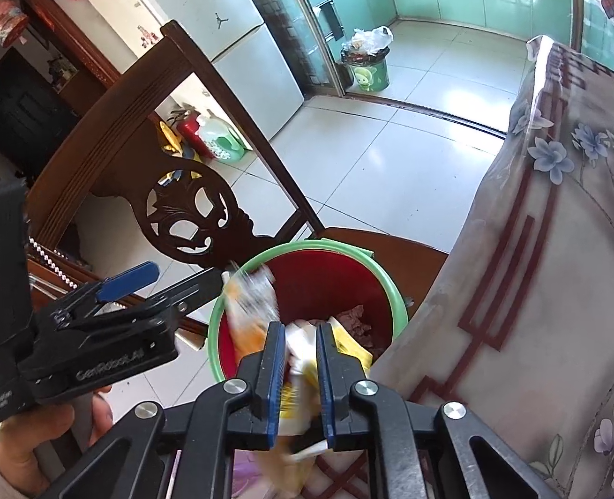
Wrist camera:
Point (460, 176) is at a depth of 1049 mm.
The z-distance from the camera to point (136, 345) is 102 mm.
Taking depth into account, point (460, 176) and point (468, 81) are 778 mm apart.
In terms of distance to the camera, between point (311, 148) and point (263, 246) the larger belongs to point (311, 148).
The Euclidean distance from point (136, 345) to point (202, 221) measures 388 mm.
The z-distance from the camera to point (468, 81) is 1280 mm.
